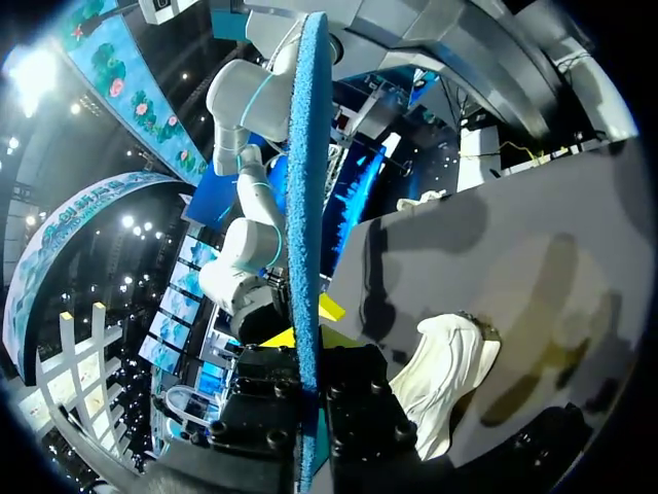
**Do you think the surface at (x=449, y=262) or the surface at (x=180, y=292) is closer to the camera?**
the surface at (x=449, y=262)

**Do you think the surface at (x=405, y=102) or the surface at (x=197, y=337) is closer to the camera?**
the surface at (x=405, y=102)

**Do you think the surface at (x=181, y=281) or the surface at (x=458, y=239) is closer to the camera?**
the surface at (x=458, y=239)

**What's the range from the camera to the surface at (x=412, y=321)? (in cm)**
~41 cm

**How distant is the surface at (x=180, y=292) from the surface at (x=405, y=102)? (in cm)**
~694 cm

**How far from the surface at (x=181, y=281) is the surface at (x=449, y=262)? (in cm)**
~691 cm

